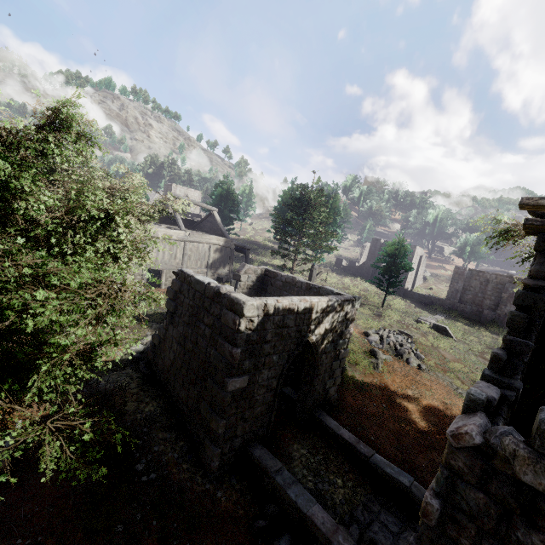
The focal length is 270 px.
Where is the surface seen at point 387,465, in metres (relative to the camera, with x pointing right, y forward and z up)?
(3.60, 8.57, -6.07)

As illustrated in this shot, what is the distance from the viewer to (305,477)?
8359 mm

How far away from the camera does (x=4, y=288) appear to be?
9.58 ft

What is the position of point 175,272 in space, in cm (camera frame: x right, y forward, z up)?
(-346, 975, 2)

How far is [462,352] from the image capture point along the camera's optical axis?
73.8 ft

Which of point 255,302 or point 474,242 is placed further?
point 474,242

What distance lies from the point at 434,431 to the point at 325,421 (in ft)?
19.0

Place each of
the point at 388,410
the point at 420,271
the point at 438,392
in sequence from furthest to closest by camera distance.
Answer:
the point at 420,271, the point at 438,392, the point at 388,410

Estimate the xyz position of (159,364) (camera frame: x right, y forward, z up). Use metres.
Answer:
(-4.37, 10.55, -3.54)

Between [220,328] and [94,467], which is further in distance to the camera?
[220,328]

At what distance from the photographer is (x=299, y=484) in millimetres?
7246

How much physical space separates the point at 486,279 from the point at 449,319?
6610mm

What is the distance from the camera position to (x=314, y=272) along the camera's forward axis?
15.9 metres

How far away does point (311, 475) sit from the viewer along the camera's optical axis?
8438 mm

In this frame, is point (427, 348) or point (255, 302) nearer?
point (255, 302)

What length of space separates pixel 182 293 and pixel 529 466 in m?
8.88

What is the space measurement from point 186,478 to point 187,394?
7.19 feet

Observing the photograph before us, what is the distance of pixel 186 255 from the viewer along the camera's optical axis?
76.2 feet

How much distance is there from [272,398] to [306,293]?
17.0ft

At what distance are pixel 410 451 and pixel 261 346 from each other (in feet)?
26.1

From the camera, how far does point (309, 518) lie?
6469mm

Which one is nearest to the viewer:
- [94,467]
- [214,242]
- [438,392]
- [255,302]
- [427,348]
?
[94,467]

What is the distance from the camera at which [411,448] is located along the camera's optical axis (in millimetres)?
10805
